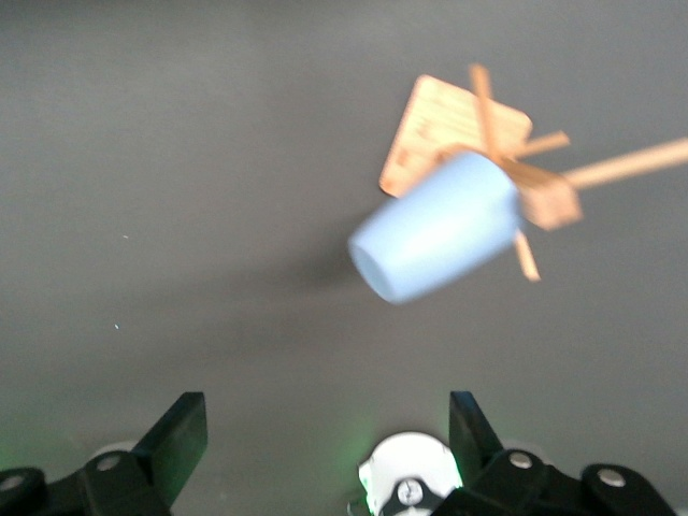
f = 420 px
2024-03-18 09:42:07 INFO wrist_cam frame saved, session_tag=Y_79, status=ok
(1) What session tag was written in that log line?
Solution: The session tag in the log line is Y_79.
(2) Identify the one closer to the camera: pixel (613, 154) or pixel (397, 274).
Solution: Pixel (397, 274)
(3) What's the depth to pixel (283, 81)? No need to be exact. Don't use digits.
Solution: Fifty-five centimetres
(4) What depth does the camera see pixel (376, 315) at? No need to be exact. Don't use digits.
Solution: Sixty-six centimetres
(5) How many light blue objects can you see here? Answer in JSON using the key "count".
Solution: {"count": 1}
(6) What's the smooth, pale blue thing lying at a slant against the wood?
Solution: It looks like a cup.
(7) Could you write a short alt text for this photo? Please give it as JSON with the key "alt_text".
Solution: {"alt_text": "A robot gripper's view of a pale blue cup resting against a wooden rack on a plain grey surface."}
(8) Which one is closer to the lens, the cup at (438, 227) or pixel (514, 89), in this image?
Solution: The cup at (438, 227)
